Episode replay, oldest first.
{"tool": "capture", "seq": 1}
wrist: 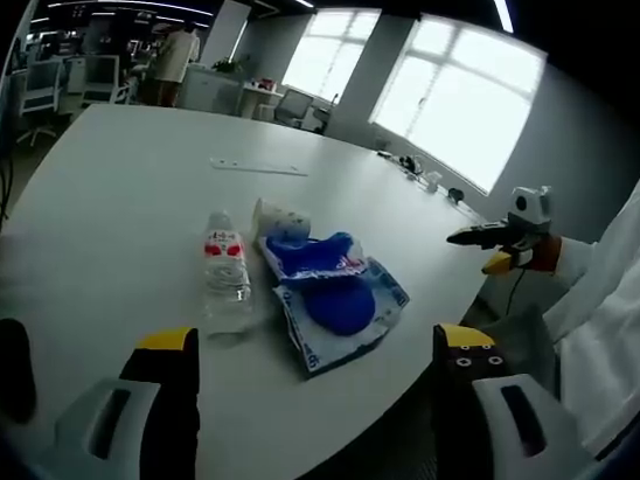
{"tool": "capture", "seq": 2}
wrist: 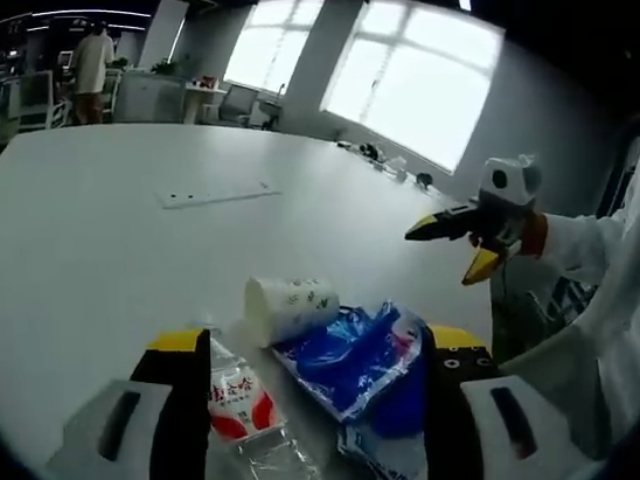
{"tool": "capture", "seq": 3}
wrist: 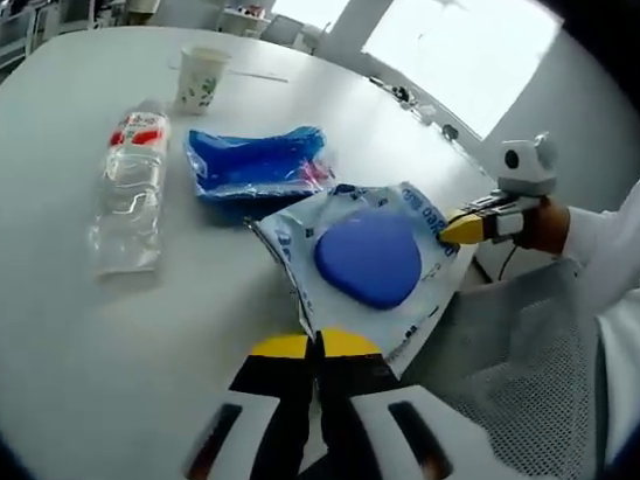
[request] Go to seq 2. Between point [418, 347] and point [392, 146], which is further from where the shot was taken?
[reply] Of point [392, 146] and point [418, 347], the more remote from the camera is point [392, 146].
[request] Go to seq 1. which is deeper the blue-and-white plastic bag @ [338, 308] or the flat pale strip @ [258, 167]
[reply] Checking the blue-and-white plastic bag @ [338, 308] against the flat pale strip @ [258, 167], the farther from the camera turns out to be the flat pale strip.
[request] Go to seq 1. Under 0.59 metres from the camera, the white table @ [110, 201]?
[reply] yes
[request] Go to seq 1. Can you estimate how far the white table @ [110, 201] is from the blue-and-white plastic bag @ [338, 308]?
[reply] The estimated distance from the white table @ [110, 201] to the blue-and-white plastic bag @ [338, 308] is 0.39 metres.
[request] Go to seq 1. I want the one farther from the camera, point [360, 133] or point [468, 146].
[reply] Comparing point [360, 133] with point [468, 146], the object at greater depth is point [360, 133].
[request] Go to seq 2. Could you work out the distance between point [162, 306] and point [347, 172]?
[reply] A string stretched from point [162, 306] to point [347, 172] would measure 0.90 metres.
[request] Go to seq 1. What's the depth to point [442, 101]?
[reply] Along the camera's viewing axis, point [442, 101] is 2.14 metres out.
